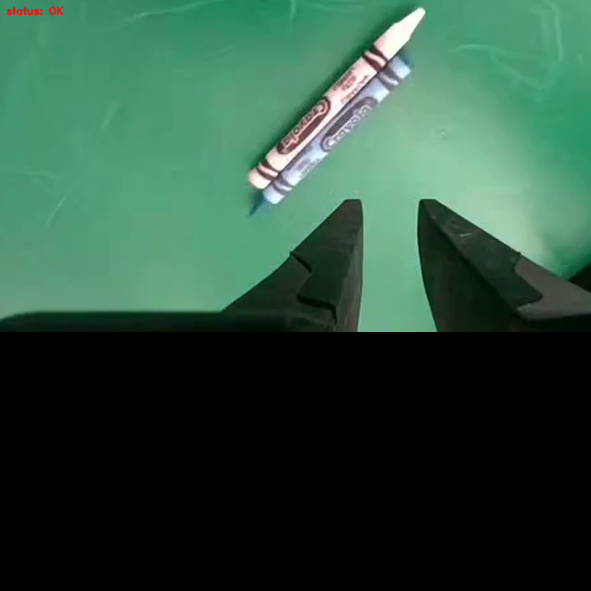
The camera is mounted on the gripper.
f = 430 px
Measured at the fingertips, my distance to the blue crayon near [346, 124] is 7 centimetres.
